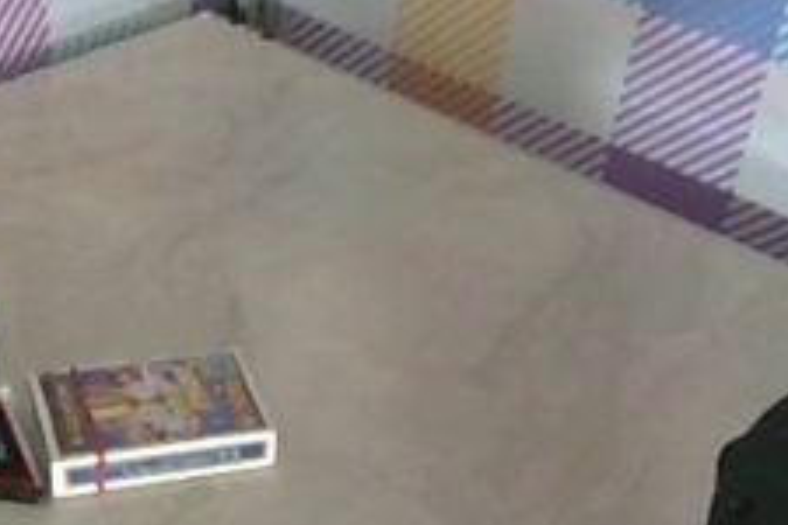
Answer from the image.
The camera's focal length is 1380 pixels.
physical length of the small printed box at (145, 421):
8.4 cm
